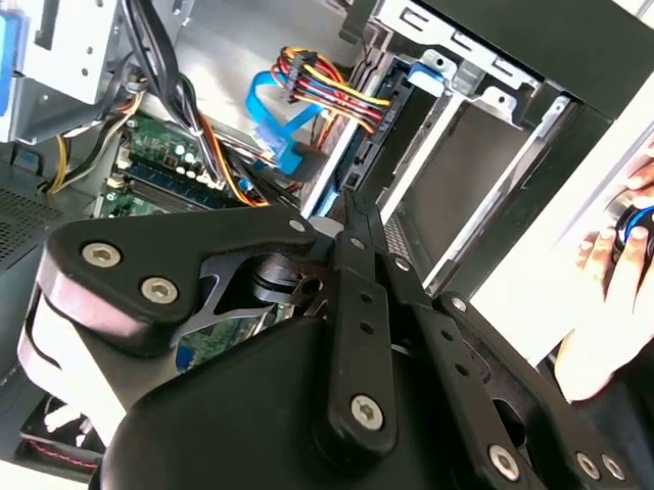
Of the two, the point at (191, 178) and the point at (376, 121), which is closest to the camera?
The point at (376, 121)
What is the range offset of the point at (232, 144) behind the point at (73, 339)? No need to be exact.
Approx. 24 centimetres
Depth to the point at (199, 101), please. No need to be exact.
Approx. 34 centimetres
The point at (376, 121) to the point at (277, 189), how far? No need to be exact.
Approx. 13 centimetres
